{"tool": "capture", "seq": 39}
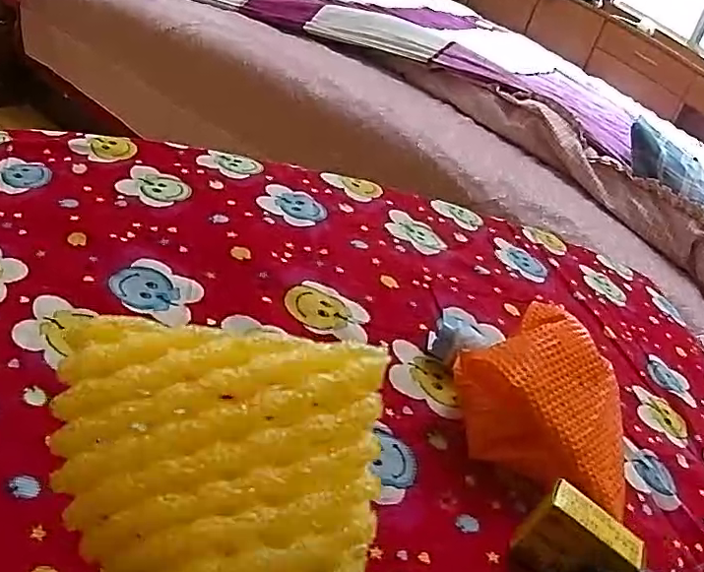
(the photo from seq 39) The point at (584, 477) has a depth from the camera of 0.20 m.
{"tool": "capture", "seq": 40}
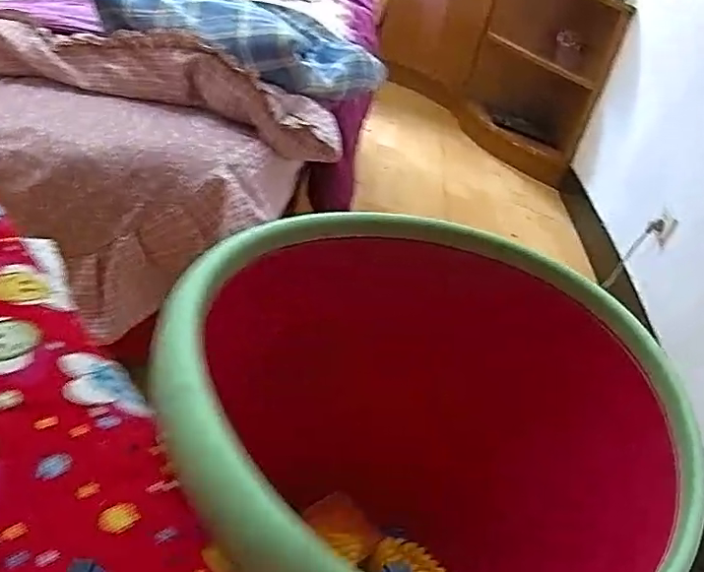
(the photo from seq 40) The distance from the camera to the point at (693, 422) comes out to 0.25 m.
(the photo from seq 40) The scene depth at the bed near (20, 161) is 0.60 m.
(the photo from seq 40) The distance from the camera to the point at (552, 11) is 2.23 m.
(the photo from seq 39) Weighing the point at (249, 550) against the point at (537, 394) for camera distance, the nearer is the point at (249, 550).
